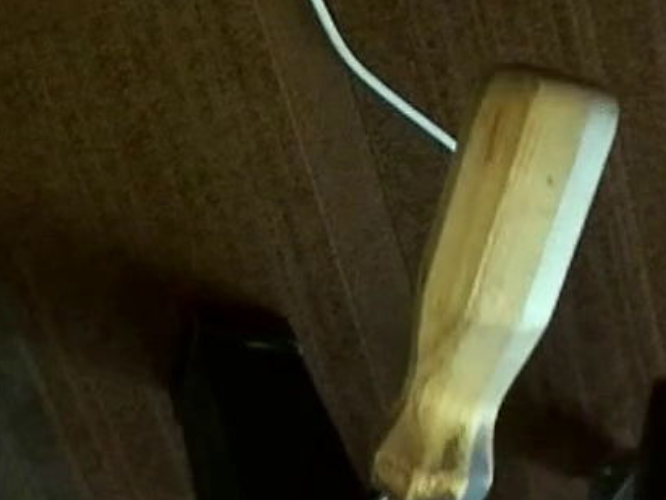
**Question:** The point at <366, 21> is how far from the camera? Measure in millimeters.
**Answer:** About 1170 mm.

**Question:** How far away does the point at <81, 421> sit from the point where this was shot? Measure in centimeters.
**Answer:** About 123.0 cm.

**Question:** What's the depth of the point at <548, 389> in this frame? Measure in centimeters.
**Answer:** About 135.3 cm.

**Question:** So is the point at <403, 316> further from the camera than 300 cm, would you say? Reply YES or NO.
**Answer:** NO.

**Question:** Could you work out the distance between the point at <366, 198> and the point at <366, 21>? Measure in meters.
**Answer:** About 0.175 m.

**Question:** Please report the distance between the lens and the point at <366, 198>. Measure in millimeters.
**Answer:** About 1227 mm.

